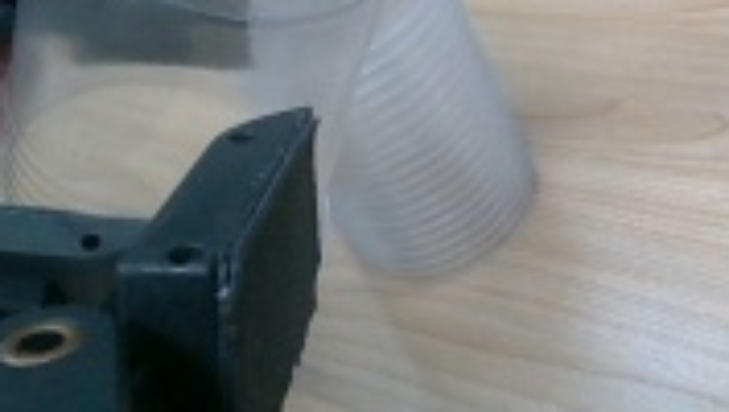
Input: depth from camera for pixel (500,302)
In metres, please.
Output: 0.278
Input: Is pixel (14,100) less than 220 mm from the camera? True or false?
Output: true
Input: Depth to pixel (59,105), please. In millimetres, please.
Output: 140
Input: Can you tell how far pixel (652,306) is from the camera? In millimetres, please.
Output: 253
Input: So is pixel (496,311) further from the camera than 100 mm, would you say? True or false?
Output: true
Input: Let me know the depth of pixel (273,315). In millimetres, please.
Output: 84
